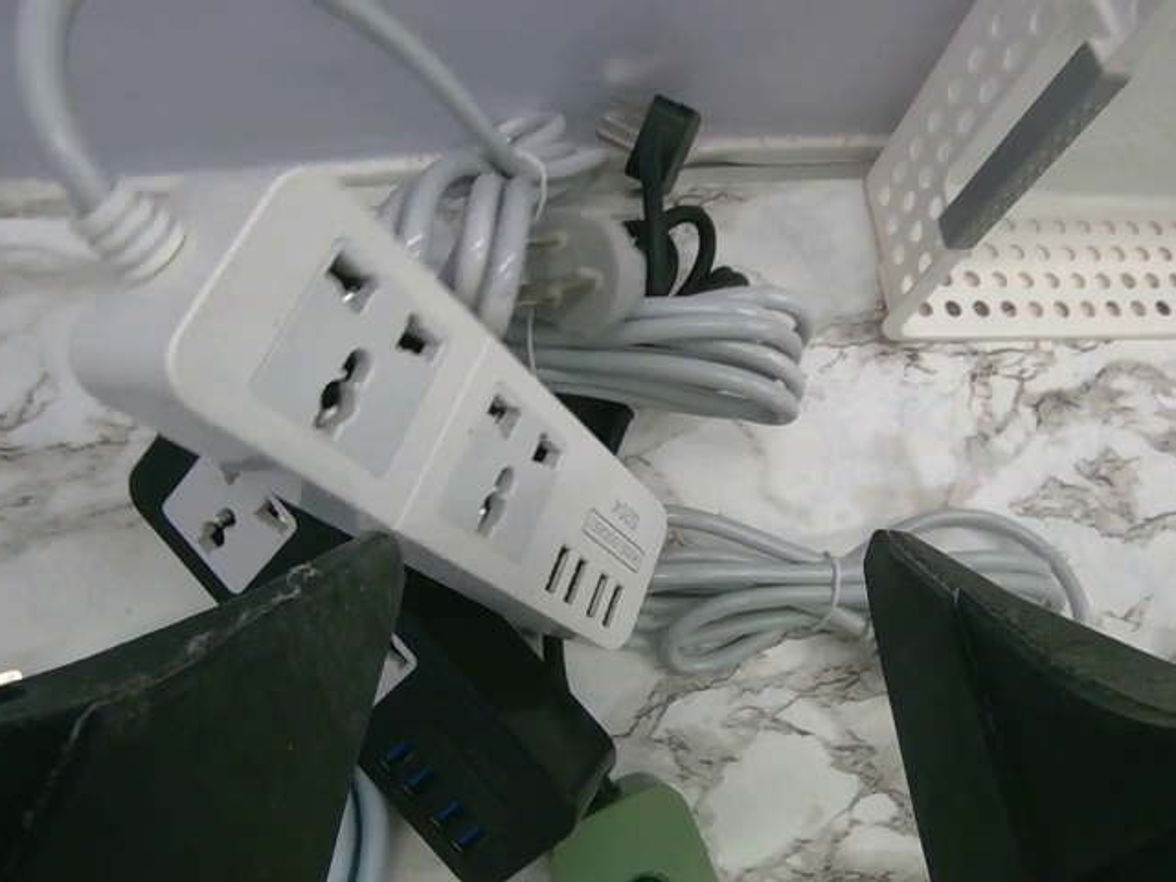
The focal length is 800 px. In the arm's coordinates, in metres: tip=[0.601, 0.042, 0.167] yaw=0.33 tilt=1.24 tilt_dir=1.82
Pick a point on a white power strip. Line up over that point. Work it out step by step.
White power strip: at (298, 353)
Spot straight below the gripper: (586, 613)
Offset right in the image ~ -0.060 m
Offset up in the image ~ 0.027 m
Image right, in the arm's axes = (cos(yaw), sin(yaw)) = (cos(0.33), sin(0.33)) = (0.946, 0.324)
Image up, in the arm's axes = (-sin(yaw), cos(yaw)) = (-0.324, 0.946)
Move = offset right * image right + offset up * image up = -0.060 * (0.946, 0.324) + 0.027 * (-0.324, 0.946) = (-0.066, 0.006) m
Target = tip + move = (0.601, 0.042) + (-0.066, 0.006) = (0.535, 0.048) m
Distance to move = sqrt((-0.066)**2 + 0.006**2) = 0.066 m
Lined up to begin with (within 0.02 m)? 0.066 >= 0.02, so no
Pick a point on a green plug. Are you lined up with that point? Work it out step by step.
Green plug: at (633, 844)
Spot straight below the gripper: (586, 613)
Offset right in the image ~ 0.022 m
Offset up in the image ~ -0.062 m
Image right, in the arm's axes = (cos(yaw), sin(yaw)) = (cos(0.33), sin(0.33)) = (0.946, 0.324)
Image up, in the arm's axes = (-sin(yaw), cos(yaw)) = (-0.324, 0.946)
Move = offset right * image right + offset up * image up = 0.022 * (0.946, 0.324) + (-0.062) * (-0.324, 0.946) = (0.041, -0.052) m
Target = tip + move = (0.601, 0.042) + (0.041, -0.052) = (0.642, -0.010) m
Distance to move = sqrt(0.041**2 + (-0.052)**2) = 0.066 m
Lined up (within 0.02 m)? 0.066 >= 0.02, so no
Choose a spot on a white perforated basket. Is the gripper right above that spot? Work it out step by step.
White perforated basket: at (1158, 173)
Spot straight below the gripper: (586, 613)
Offset right in the image ~ 0.281 m
Offset up in the image ~ 0.229 m
Image right, in the arm's axes = (cos(yaw), sin(yaw)) = (cos(0.33), sin(0.33)) = (0.946, 0.324)
Image up, in the arm's axes = (-sin(yaw), cos(yaw)) = (-0.324, 0.946)
Move = offset right * image right + offset up * image up = 0.281 * (0.946, 0.324) + 0.229 * (-0.324, 0.946) = (0.192, 0.308) m
Target = tip + move = (0.601, 0.042) + (0.192, 0.308) = (0.793, 0.350) m
Distance to move = sqrt(0.192**2 + 0.308**2) = 0.363 m
Lined up (within 0.02 m)? 0.363 >= 0.02, so no
